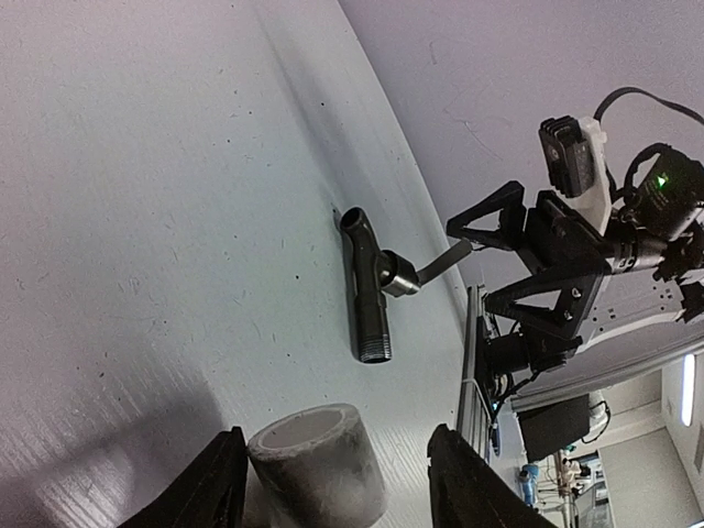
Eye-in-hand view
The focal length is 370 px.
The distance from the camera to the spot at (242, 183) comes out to 17.9 centimetres.
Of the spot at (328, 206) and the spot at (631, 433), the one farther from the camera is the spot at (631, 433).
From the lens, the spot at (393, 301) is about 31.4 centimetres away.
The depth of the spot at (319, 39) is 38.7 centimetres.
